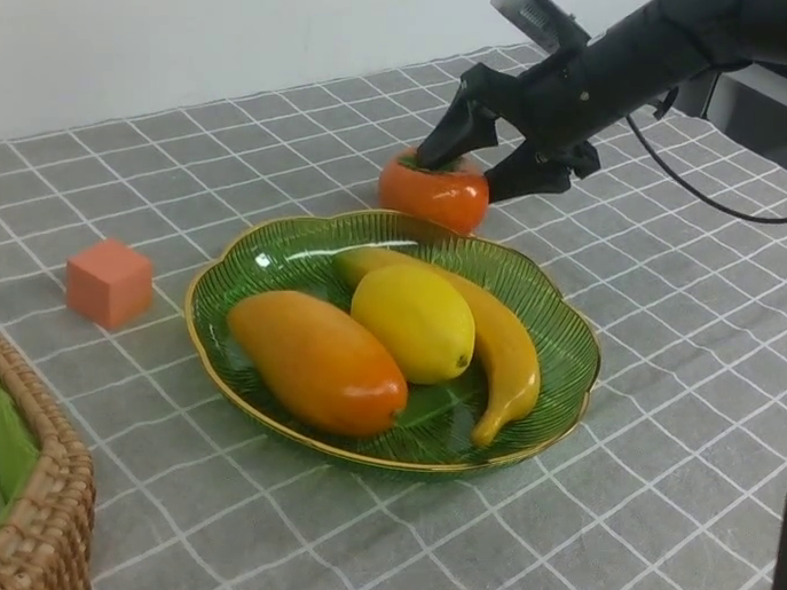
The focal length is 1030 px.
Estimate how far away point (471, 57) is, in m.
1.21
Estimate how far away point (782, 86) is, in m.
1.47
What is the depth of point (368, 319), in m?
0.63
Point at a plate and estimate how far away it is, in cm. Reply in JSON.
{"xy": [277, 257], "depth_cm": 70.3}
